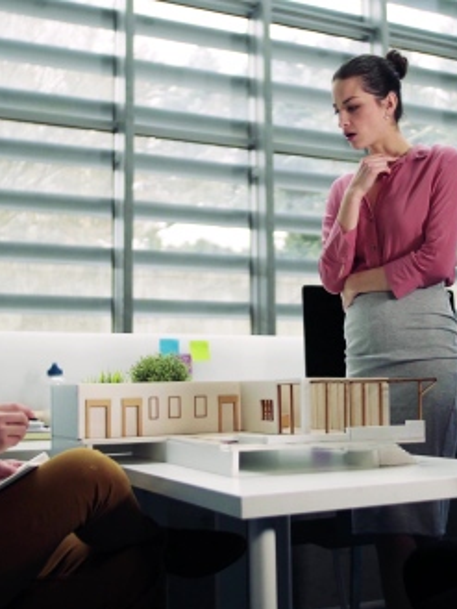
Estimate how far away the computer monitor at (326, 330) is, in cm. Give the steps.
Edge pixels: (321, 286), (324, 377)
True span ~ 30.7 cm
Span in the image = sqrt((324 - 321)**2 + (377 - 286)**2) = 91 px
Focal length ~ 870 px
Distance = focal length * true span / span in the image = 870 * 30.7 / 91 = 293.5 cm
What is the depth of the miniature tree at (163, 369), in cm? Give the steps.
Edge pixels: (130, 370), (189, 369)
True span ~ 11.7 cm
Span in the image = sqrt((189 - 130)**2 + (370 - 369)**2) = 59 px
Distance = focal length * true span / span in the image = 870 * 11.7 / 59 = 172.5 cm
